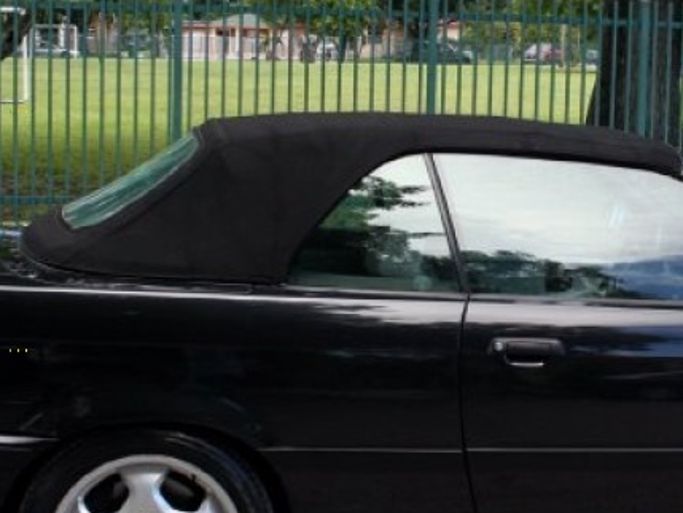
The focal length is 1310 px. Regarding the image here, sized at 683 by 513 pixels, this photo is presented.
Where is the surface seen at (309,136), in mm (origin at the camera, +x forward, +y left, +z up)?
(4067, 96, 370)

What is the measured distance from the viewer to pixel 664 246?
13.1 ft

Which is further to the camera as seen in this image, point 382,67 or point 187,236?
point 382,67

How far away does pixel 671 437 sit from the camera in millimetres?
3833

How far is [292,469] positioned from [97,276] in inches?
30.9

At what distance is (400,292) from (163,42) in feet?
27.0

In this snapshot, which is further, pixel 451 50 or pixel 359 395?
pixel 451 50

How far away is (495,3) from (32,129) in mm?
4231

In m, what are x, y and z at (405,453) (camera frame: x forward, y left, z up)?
(3.79, -0.18, -0.56)

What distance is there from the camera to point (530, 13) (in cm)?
1170

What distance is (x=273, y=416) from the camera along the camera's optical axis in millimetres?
3757

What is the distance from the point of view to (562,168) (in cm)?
405

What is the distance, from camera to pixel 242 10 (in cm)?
1130

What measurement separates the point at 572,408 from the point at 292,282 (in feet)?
2.92

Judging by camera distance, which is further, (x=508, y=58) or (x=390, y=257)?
(x=508, y=58)

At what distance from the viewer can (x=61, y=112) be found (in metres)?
27.1

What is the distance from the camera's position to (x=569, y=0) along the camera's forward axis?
12.1m

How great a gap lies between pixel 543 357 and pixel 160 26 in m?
8.31

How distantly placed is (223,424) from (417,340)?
1.91 ft

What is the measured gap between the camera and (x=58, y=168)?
52.0 feet

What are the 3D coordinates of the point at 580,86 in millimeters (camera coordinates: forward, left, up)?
(11957, -2205, 1567)
